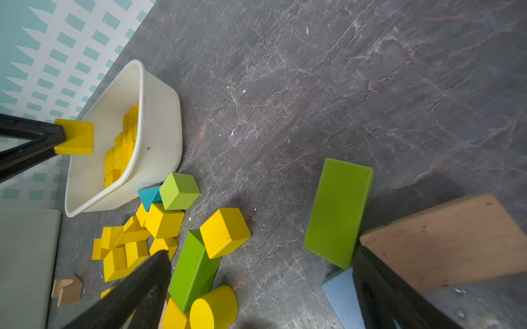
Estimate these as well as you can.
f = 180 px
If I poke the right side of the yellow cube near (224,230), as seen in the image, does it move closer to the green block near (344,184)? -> No
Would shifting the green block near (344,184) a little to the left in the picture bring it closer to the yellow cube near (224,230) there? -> Yes
